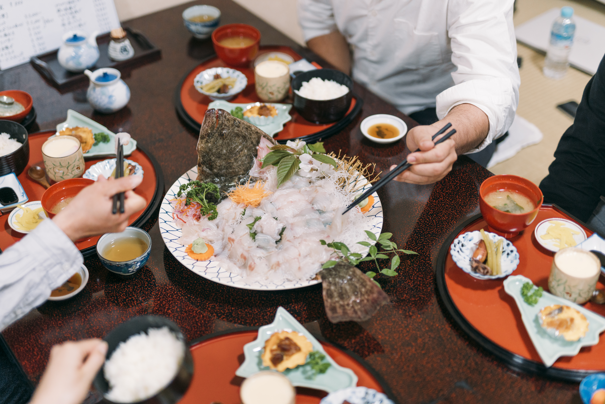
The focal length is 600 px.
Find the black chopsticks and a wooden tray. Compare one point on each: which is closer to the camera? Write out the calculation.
Black chopsticks: pixel (399, 169), depth ≈ 99.9 cm
Wooden tray: pixel (292, 128), depth ≈ 129.8 cm
Compare the depths: 99.9 < 129.8
Closer to the camera: black chopsticks
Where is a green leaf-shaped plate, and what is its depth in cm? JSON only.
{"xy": [296, 374], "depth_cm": 82.7}
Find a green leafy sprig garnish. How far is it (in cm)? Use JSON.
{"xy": [373, 254], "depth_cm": 97.5}
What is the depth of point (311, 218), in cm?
101.5
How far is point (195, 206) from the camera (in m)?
1.069
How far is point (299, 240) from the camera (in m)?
0.979
